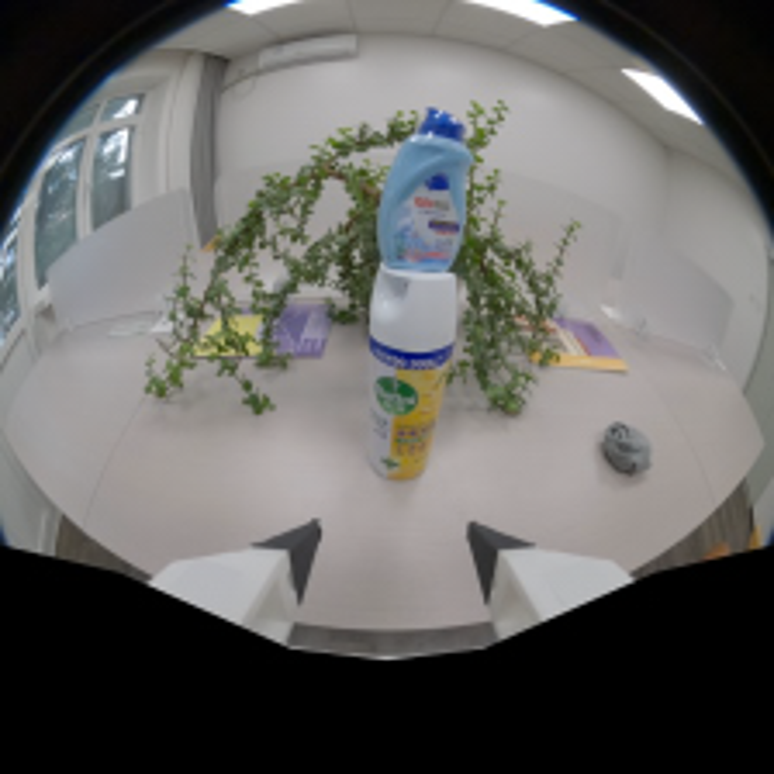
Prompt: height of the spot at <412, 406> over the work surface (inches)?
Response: Its height is 4.4 inches.

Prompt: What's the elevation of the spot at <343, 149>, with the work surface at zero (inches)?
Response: Its height is 12.4 inches.

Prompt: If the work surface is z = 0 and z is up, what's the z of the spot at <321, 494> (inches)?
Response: It's 0.0 inches up.

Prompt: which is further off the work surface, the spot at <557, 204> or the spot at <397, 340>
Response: It's the spot at <557, 204>.

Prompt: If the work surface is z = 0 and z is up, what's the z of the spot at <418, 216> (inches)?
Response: Its height is 9.9 inches.

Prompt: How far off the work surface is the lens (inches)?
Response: It's 10.9 inches up.

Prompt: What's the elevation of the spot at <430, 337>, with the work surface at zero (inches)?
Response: It's 6.9 inches up.

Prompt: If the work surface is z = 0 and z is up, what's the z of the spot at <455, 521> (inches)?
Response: Its height is 0.0 inches.

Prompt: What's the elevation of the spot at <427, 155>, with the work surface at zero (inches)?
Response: Its height is 11.4 inches.

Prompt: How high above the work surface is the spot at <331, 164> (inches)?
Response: It's 11.5 inches up.

